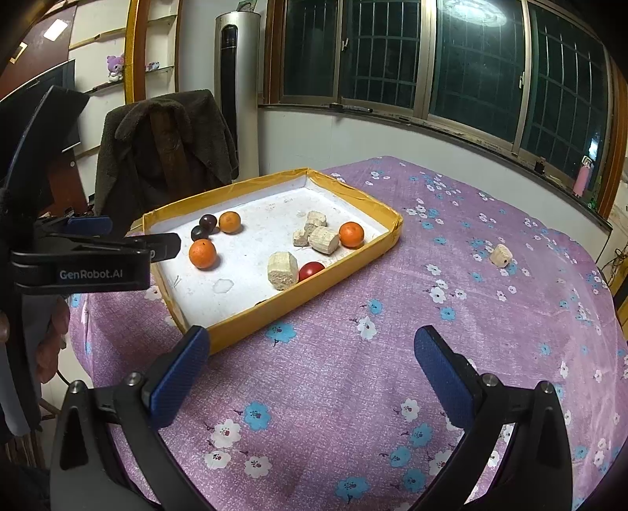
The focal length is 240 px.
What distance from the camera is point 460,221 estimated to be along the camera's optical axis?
1.357 feet

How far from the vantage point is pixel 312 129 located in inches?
61.49

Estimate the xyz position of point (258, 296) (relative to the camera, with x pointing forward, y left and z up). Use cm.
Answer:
(24.1, 5.4, -3.8)

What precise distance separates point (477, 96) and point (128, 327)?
1.653 meters

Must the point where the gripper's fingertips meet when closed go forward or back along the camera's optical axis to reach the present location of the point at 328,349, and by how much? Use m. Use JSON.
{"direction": "forward", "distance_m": 0.072}

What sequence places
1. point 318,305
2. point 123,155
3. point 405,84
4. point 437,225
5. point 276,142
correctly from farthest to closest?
1. point 276,142
2. point 405,84
3. point 123,155
4. point 437,225
5. point 318,305

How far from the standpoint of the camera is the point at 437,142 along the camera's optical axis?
3.541 ft

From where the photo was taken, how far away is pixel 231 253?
0.287 meters

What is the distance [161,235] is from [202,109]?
0.935 m

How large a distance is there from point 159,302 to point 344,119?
1.545 metres

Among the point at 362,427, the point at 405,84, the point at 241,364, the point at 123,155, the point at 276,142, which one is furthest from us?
the point at 276,142

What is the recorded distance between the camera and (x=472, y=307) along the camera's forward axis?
0.238 m

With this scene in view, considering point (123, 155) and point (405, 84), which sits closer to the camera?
point (123, 155)

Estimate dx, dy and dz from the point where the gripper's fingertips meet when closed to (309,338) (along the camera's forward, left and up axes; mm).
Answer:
(80, 3, -34)

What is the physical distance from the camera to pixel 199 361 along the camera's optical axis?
9.0 cm

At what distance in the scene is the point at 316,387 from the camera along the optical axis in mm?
172

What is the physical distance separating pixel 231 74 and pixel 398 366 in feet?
6.206

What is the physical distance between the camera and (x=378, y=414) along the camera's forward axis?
6.01 inches

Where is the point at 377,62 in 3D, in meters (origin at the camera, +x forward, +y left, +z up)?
(1.192, -0.453, 1.338)

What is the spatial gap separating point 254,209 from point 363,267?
194 millimetres

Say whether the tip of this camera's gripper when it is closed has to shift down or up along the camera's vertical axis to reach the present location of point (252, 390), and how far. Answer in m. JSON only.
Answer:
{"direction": "down", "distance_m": 0.065}

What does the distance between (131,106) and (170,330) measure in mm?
838

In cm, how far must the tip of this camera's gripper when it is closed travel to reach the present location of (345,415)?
8.7

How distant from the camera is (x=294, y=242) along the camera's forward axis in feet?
0.997

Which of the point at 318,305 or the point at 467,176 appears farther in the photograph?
the point at 467,176

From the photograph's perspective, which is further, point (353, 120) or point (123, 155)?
point (353, 120)

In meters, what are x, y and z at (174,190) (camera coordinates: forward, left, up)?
(0.839, 0.551, 0.280)
